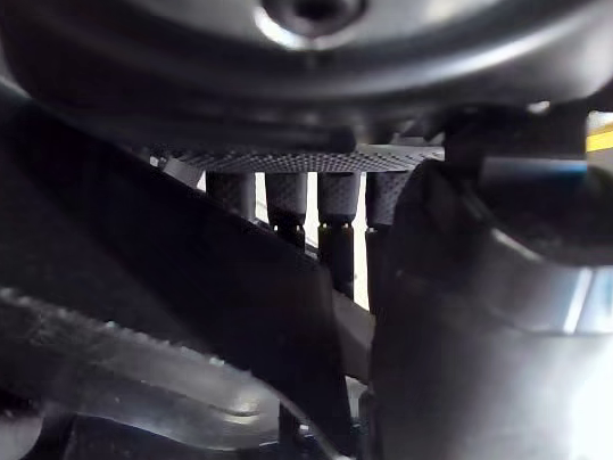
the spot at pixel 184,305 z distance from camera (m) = 0.085
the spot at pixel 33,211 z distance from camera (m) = 0.079
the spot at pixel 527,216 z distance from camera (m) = 0.041
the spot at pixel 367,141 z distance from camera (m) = 0.064
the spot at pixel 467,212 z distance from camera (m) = 0.043
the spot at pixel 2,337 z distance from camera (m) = 0.085
